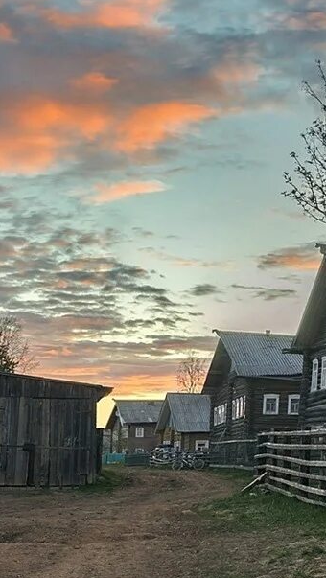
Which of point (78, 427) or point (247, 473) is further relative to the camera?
point (247, 473)

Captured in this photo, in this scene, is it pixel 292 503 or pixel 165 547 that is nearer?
pixel 165 547

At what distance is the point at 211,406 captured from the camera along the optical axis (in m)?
57.6

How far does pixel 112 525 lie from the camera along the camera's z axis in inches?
683

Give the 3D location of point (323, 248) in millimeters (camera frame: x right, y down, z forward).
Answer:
(5979, -1484, 32885)

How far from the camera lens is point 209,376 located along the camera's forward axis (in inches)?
2177

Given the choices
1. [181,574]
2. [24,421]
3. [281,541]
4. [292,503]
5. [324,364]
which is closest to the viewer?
[181,574]

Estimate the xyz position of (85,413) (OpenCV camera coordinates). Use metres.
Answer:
(-2.58, 4.18, 29.42)

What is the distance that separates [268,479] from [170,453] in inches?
1522

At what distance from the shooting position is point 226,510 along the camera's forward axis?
62.8ft

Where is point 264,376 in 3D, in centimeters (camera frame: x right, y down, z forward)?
(544, 470, 4717)

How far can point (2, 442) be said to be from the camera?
2828 centimetres

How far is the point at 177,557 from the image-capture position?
41.7ft

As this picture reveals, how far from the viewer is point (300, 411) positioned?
39.7 metres

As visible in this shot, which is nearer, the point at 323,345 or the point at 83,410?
the point at 83,410

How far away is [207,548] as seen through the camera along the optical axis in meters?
13.5

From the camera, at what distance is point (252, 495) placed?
72.0 feet

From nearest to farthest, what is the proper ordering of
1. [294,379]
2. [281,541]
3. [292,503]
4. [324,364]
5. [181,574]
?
[181,574]
[281,541]
[292,503]
[324,364]
[294,379]

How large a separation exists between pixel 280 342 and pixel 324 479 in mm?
36216

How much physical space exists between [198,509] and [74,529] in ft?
15.6

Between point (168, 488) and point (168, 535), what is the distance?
48.1ft

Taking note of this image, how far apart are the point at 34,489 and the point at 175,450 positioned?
30160 millimetres

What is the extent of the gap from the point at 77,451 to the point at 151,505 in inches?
274
